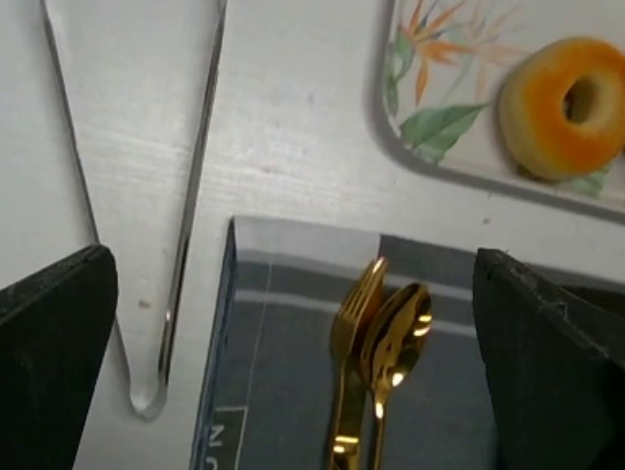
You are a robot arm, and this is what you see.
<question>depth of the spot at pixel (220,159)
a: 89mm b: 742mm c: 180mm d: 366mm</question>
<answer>d</answer>
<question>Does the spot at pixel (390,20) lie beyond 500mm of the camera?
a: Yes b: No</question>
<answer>b</answer>
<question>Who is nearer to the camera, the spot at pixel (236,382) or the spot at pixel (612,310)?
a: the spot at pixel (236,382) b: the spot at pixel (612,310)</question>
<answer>a</answer>
